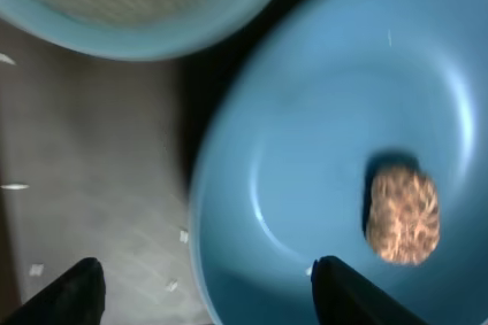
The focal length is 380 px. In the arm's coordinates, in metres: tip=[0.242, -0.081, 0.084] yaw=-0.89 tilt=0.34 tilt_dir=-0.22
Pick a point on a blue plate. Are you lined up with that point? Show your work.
Blue plate: pixel (416, 64)
Spot straight below the gripper: (157, 169)
Offset right in the image ~ 0.131 m
Offset up in the image ~ 0.050 m
Image right, in the arm's axes = (cos(yaw), sin(yaw)) = (cos(-0.89), sin(-0.89)) = (0.629, -0.777)
Image up, in the arm's axes = (-sin(yaw), cos(yaw)) = (0.777, 0.629)
Move = offset right * image right + offset up * image up = 0.131 * (0.629, -0.777) + 0.050 * (0.777, 0.629) = (0.121, -0.070) m
Goal = tip + move = (0.242, -0.081) + (0.121, -0.070) = (0.363, -0.151) m
Length of the move = sqrt(0.121**2 + (-0.070)**2) = 0.140 m
Lined up (within 0.02 m)? 0.140 >= 0.02, so no
